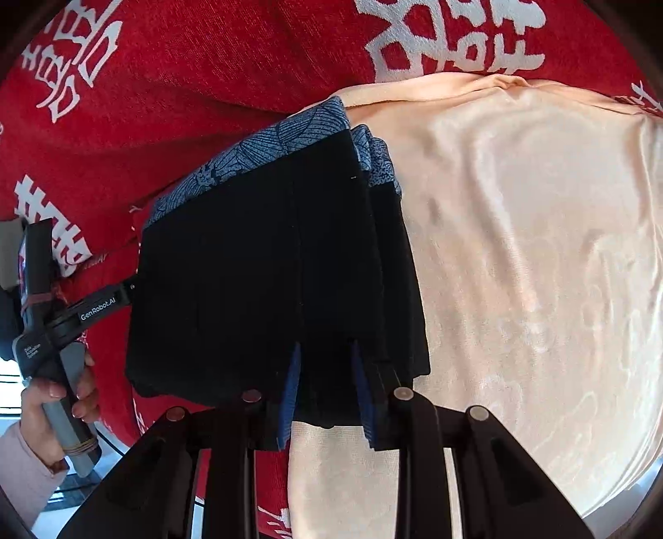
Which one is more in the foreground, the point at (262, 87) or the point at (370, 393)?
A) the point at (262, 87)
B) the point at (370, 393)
B
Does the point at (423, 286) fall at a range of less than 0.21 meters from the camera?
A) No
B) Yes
B
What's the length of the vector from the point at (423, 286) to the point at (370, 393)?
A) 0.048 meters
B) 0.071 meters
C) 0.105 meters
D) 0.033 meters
C
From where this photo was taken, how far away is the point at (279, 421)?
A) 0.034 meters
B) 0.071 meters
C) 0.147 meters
B
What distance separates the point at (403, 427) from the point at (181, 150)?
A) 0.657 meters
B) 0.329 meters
B
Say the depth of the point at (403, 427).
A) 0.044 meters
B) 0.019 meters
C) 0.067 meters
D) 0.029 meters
C
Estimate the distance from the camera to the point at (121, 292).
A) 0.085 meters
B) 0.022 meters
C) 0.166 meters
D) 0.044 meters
C
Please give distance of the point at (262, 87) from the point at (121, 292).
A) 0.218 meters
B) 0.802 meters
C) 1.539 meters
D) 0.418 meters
A
